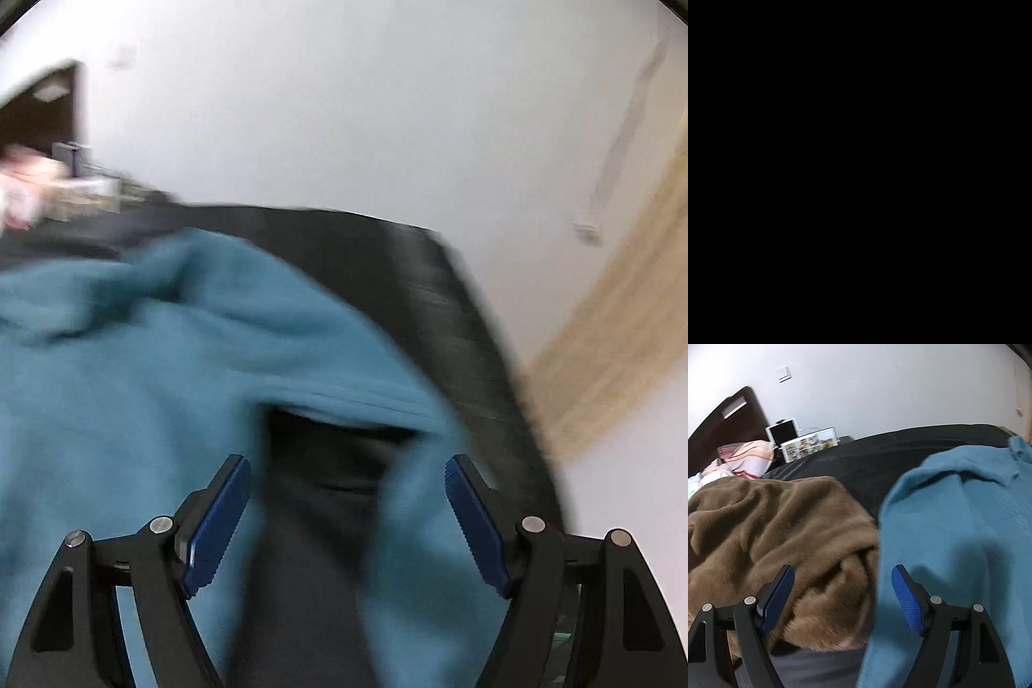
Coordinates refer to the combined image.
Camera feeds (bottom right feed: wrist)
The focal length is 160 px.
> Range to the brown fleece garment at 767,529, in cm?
16.9 cm
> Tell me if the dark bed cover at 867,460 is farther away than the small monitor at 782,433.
No
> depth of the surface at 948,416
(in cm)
75.0 cm
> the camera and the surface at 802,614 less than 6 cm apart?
No
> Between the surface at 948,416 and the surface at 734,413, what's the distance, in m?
1.437 m
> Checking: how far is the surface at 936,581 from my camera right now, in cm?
13.0 cm
